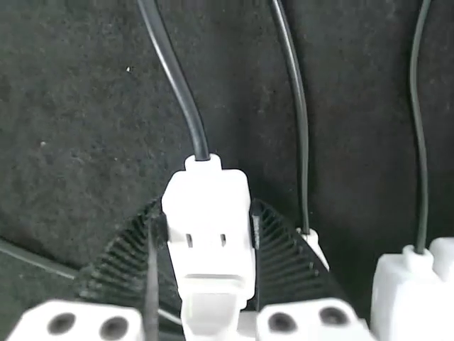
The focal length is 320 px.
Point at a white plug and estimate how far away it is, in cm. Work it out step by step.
Location: (206, 198)
Edge pixels: (169, 251), (251, 243)
Apparent size = sqrt((251 - 169)**2 + (251 - 243)**2) = 82 px
True size ~ 2.9 cm
Distance from the camera = focal length * true size / apparent size = 320 * 2.9 / 82 = 11.3 cm
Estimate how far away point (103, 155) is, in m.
0.134
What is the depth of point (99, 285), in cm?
8.5
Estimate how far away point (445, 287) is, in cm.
12.7
